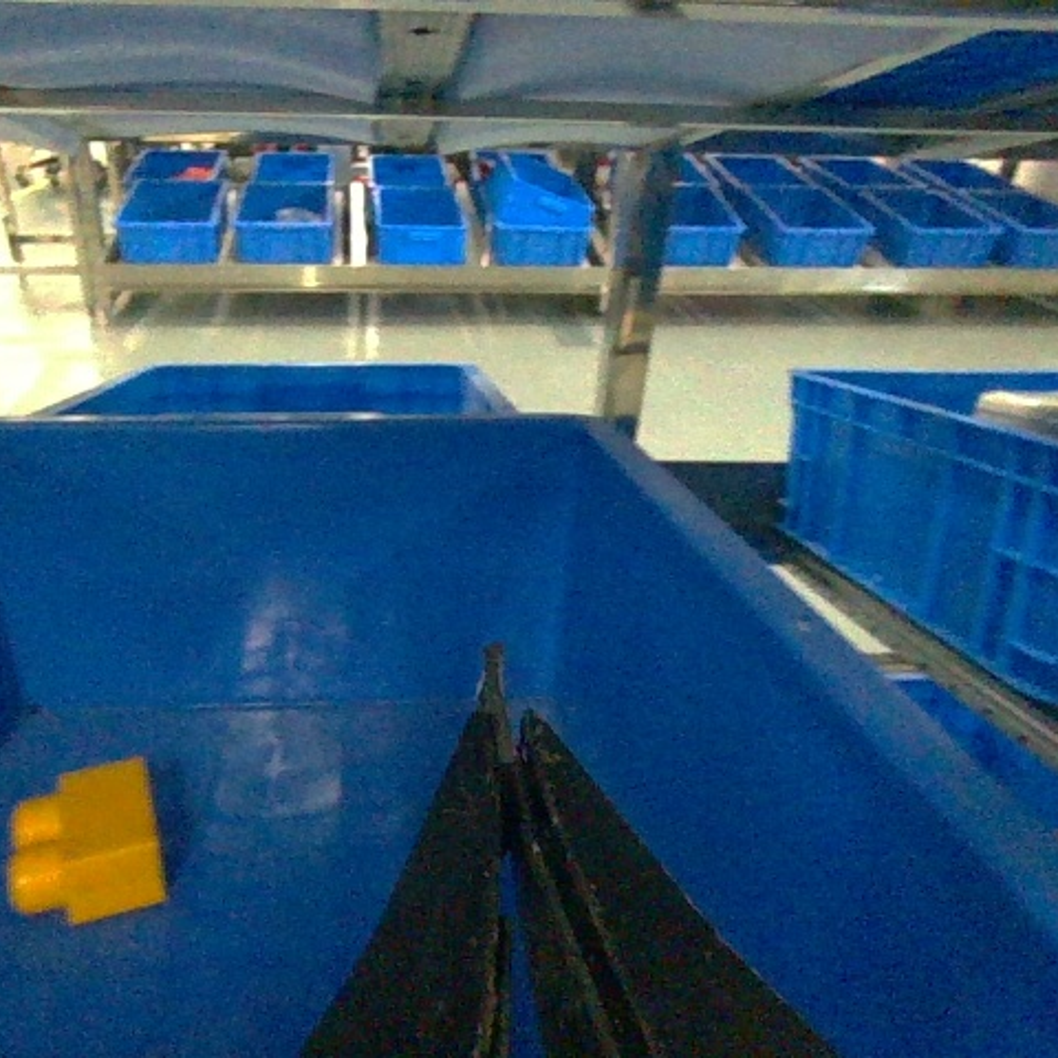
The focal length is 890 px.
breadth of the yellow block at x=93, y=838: 5.9 centimetres.
